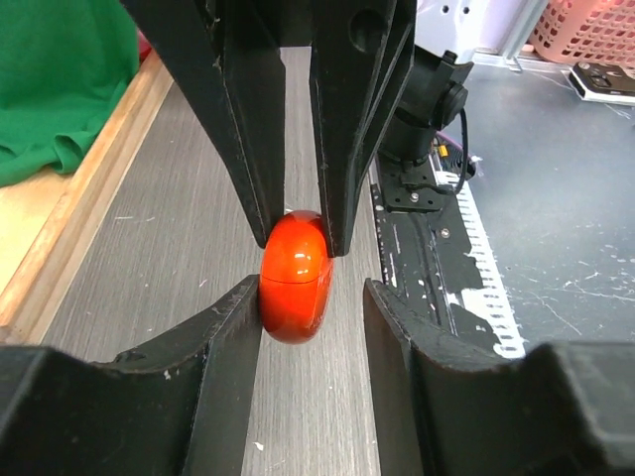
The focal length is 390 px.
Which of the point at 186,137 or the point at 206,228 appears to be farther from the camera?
the point at 186,137

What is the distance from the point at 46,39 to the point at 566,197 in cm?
61.7

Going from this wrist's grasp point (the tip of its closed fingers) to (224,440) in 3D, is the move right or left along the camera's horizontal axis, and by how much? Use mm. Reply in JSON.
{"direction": "left", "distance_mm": 18}

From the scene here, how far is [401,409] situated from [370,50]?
0.08 m

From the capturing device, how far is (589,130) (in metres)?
0.60

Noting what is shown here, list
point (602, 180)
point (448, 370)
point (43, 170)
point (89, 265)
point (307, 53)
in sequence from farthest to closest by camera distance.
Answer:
point (307, 53)
point (602, 180)
point (43, 170)
point (89, 265)
point (448, 370)

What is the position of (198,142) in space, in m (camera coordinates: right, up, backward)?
(-0.144, 0.118, -0.472)

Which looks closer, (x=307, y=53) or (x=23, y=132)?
(x=23, y=132)

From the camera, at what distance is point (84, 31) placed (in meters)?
0.39

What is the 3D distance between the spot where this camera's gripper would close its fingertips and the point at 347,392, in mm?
209

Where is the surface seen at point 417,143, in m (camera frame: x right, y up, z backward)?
(0.117, 0.114, -0.459)

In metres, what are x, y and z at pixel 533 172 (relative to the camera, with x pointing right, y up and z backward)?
(0.293, 0.092, -0.525)

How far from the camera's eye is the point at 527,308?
1.294 ft

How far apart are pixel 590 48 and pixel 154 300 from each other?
32.41 inches

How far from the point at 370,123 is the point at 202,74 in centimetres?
6.3

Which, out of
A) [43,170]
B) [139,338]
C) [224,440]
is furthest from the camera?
[43,170]

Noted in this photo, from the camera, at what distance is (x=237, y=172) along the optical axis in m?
0.12

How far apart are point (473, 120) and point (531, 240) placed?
221mm

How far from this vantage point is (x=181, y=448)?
0.07m

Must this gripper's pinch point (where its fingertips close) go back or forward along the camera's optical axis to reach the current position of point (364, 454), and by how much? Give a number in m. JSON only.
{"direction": "forward", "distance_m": 0.149}

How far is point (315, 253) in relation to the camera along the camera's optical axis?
0.13m

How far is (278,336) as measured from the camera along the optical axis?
130mm

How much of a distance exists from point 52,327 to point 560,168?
62.4 cm

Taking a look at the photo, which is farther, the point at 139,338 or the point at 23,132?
the point at 23,132

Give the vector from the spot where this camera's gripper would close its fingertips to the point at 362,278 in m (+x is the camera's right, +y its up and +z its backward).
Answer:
(0.047, -0.022, -0.242)

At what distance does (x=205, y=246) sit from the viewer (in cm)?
38.7

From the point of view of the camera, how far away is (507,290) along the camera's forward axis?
1.327ft
